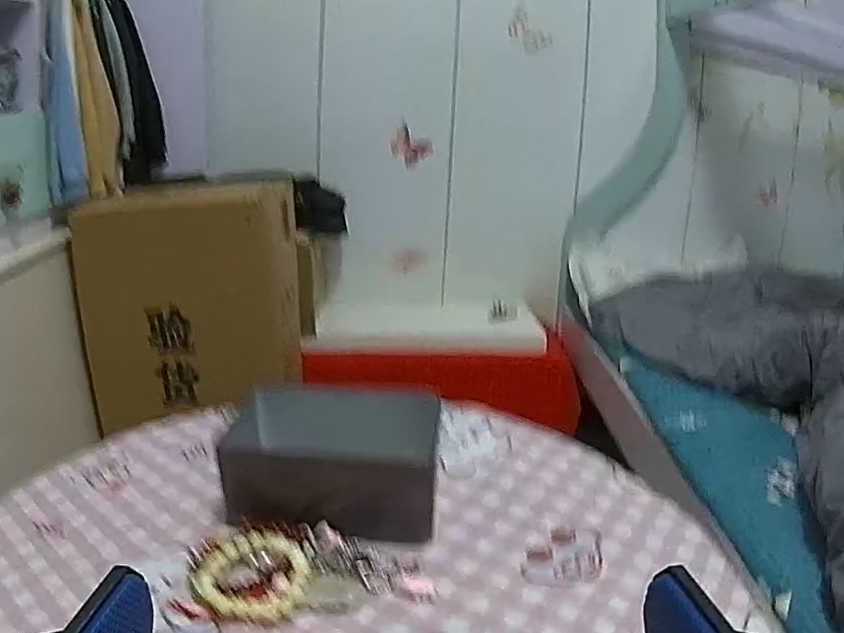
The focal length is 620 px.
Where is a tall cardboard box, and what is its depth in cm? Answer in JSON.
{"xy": [185, 275], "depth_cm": 117.0}
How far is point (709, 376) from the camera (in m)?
1.255
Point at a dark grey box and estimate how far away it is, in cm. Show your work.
Position in the image: (350, 459)
Edges: (217, 454), (436, 468)
Size in the image = √((436 - 217)² + (468 - 454)²) = 219 px
Actual size ≈ 13.9 cm
Depth = focal length × actual size / size in the image = 620 × 13.9 / 219 = 39.4 cm
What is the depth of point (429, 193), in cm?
178.7
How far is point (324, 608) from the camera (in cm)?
34.6
